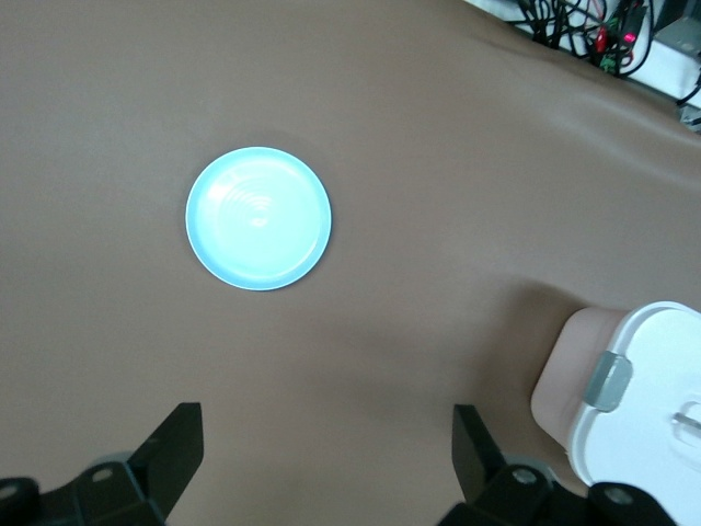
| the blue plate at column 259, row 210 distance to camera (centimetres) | 56.5 |
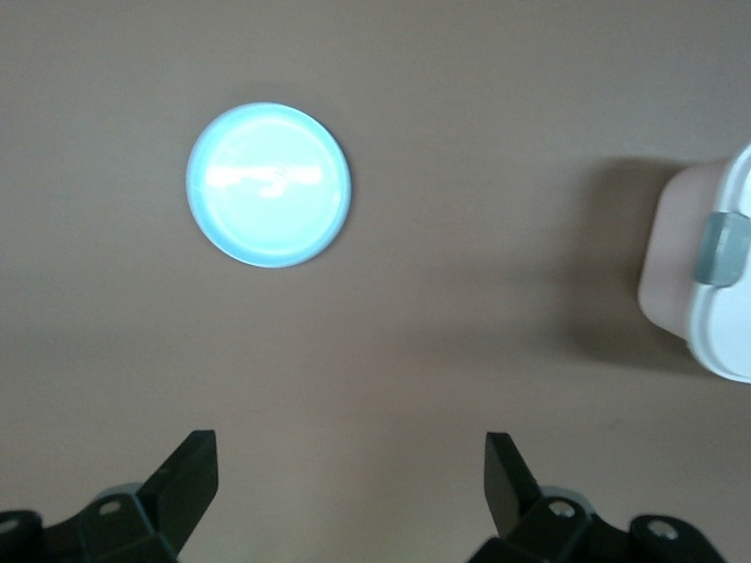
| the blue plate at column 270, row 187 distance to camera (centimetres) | 53.9 |
